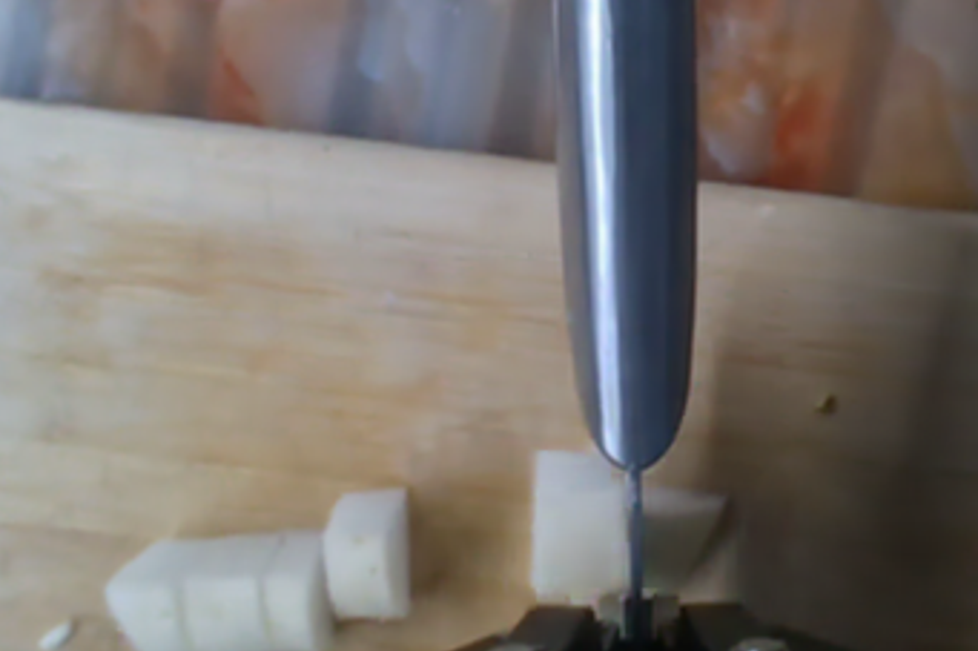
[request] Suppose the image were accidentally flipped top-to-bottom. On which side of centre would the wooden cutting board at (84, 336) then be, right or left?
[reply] left
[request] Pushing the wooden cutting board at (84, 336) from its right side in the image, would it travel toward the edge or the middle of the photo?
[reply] the edge
